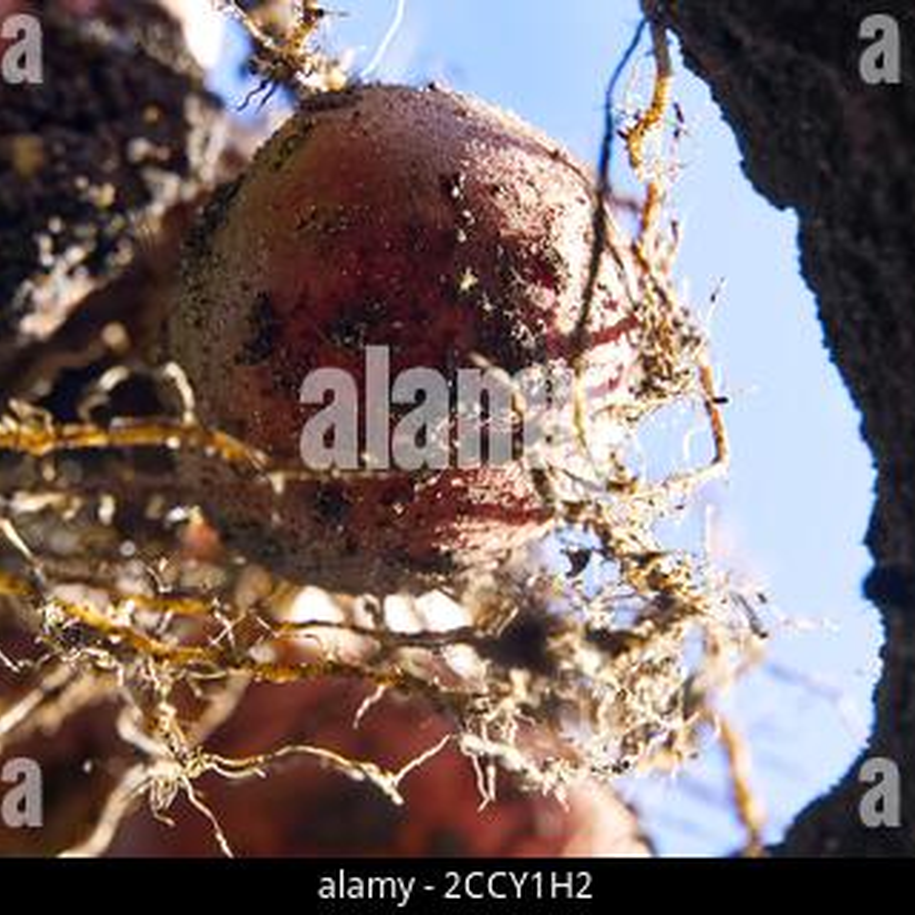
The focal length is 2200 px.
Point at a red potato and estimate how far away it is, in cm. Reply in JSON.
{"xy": [410, 287], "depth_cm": 24.4}
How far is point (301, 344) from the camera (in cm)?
24.7
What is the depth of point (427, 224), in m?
0.246
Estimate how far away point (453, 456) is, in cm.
24.8
